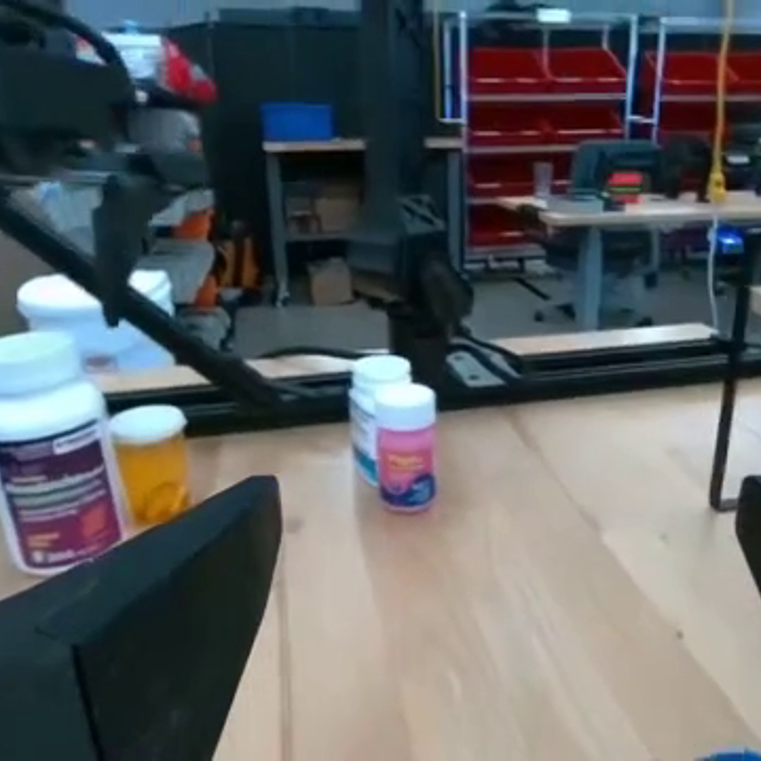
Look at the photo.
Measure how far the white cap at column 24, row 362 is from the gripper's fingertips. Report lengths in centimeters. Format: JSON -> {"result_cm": 33.3}
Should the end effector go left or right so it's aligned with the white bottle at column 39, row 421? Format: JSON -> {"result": "left"}
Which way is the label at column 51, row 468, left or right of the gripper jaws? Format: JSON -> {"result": "left"}
